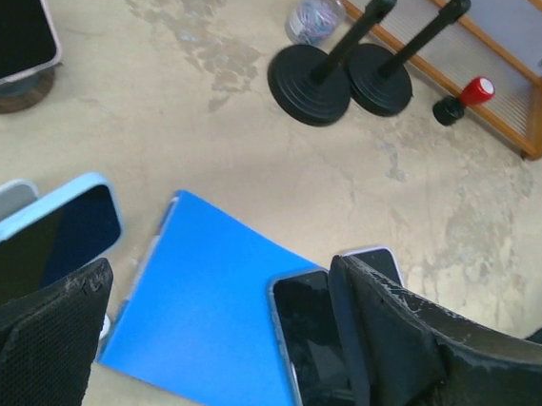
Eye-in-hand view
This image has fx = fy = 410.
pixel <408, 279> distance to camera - 0.481m
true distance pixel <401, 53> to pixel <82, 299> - 0.508m
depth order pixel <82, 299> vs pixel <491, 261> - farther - Pixel <491, 261>
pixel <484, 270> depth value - 0.541m
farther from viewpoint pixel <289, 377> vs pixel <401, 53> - Pixel <401, 53>
